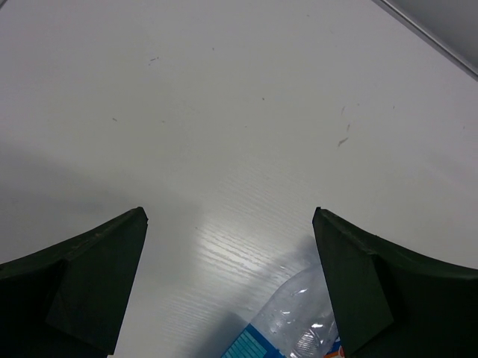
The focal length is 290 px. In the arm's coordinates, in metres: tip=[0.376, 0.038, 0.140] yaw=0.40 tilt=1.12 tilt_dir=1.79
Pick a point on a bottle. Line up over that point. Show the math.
Bottle: pixel (294, 326)
Spot straight below the gripper: (184, 228)
Gap right in the picture ≈ 0.110 m
Gap up in the picture ≈ -0.093 m
Picture right, in the arm's axes = (cos(yaw), sin(yaw)) = (cos(0.40), sin(0.40)) = (0.921, 0.389)
Picture up, in the arm's axes = (-sin(yaw), cos(yaw)) = (-0.389, 0.921)
Move = gap right × picture right + gap up × picture up = 0.110 × (0.921, 0.389) + (-0.093) × (-0.389, 0.921) = (0.137, -0.043) m
New position = tip + move = (0.376, 0.038) + (0.137, -0.043) = (0.513, -0.005) m
Length of the move = √(0.137² + (-0.043)²) = 0.144 m
Lined up to begin with (within 0.02 m)? 0.144 ≥ 0.02, so no
